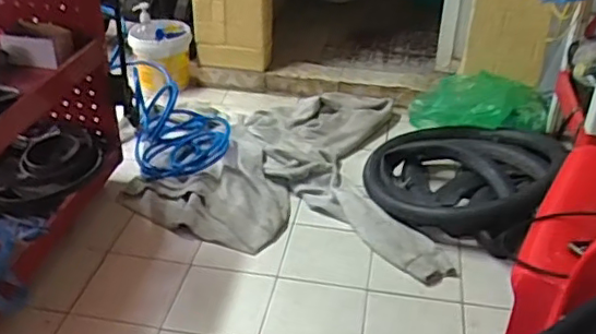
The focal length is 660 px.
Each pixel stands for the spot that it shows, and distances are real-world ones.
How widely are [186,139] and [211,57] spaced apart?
539 mm

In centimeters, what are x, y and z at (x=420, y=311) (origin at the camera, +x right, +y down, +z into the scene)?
(26.7, 31.5, 144.7)

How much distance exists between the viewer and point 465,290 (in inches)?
58.78

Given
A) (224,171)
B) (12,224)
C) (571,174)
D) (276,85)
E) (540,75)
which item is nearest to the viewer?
(571,174)

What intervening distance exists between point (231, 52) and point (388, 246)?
1068mm

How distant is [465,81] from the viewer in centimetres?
216.6

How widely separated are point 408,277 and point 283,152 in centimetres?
57.5

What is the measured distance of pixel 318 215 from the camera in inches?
67.52

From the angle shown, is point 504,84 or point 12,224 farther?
point 504,84

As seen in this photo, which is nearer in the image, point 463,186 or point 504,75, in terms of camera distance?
point 463,186

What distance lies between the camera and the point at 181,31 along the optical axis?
233.1 cm

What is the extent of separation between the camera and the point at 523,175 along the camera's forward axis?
70.30 inches

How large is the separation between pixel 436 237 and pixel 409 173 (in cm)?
31.5

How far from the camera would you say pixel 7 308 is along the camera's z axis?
1.259 meters

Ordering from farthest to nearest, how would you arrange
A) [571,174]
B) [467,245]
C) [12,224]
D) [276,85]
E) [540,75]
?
[276,85] > [540,75] > [467,245] > [12,224] > [571,174]

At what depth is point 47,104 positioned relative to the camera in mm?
1756

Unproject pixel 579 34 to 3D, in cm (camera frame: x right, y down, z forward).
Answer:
(81.1, -38.3, 193.2)

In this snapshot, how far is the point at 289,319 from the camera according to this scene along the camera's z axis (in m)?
1.380

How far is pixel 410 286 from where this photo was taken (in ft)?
4.971

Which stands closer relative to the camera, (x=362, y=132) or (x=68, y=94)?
(x=68, y=94)

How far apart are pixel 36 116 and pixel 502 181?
126.9 centimetres

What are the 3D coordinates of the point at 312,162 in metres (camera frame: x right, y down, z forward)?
(0.041, -0.014, 1.873)

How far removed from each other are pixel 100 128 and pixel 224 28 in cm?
72.0
